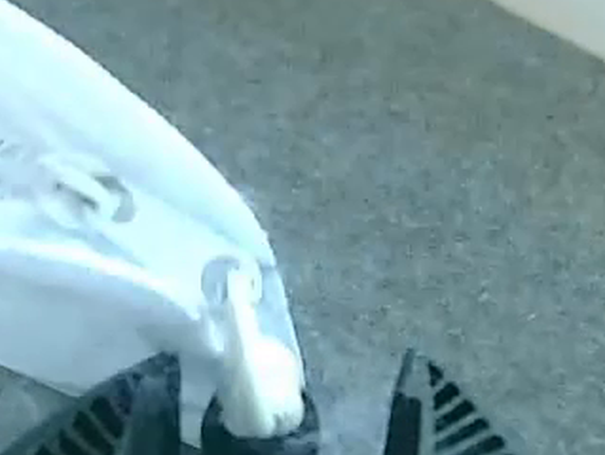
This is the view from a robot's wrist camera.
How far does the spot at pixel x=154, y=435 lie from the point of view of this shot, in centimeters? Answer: 11.5 centimeters
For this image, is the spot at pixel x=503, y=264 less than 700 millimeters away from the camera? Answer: Yes
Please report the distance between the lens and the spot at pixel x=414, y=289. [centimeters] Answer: 33.2 centimeters
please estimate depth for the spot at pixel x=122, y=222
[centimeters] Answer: 12.8 centimeters
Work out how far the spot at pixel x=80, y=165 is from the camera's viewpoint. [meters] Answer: 0.127 meters
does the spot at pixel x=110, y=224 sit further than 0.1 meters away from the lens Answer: Yes
